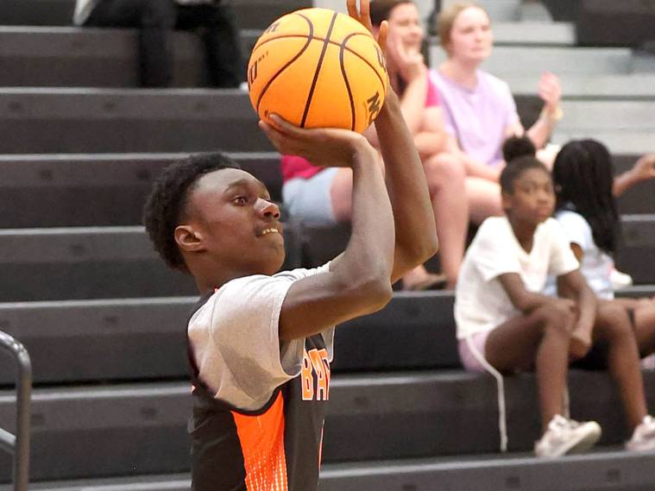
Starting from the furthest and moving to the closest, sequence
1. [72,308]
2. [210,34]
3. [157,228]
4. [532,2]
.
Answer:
[532,2] → [210,34] → [72,308] → [157,228]

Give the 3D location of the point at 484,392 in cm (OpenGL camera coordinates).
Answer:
(55, -52, -824)

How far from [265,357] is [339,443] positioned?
421cm

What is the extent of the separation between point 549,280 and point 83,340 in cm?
180

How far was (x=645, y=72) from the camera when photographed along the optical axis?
40.2 ft

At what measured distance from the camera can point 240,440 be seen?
4003mm

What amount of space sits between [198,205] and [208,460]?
46cm

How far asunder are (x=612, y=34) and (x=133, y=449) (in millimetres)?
5541

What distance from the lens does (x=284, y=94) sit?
13.4ft

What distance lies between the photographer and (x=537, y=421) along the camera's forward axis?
8.33 metres

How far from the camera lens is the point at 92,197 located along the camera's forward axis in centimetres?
889

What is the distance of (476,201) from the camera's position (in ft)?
29.6

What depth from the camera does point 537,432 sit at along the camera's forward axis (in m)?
8.33

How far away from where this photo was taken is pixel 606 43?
12.4m

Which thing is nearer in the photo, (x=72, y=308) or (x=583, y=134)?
(x=72, y=308)

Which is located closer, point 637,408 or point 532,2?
point 637,408

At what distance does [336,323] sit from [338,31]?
688 millimetres

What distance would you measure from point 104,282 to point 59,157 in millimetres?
602

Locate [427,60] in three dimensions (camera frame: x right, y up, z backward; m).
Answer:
(0.48, 0.88, -11.08)

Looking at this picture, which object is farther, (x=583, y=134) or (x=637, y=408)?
(x=583, y=134)

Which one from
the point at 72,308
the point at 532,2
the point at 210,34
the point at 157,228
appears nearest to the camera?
the point at 157,228

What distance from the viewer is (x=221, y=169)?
4281 millimetres

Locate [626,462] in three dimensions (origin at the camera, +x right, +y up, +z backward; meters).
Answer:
(1.02, -0.74, -7.97)
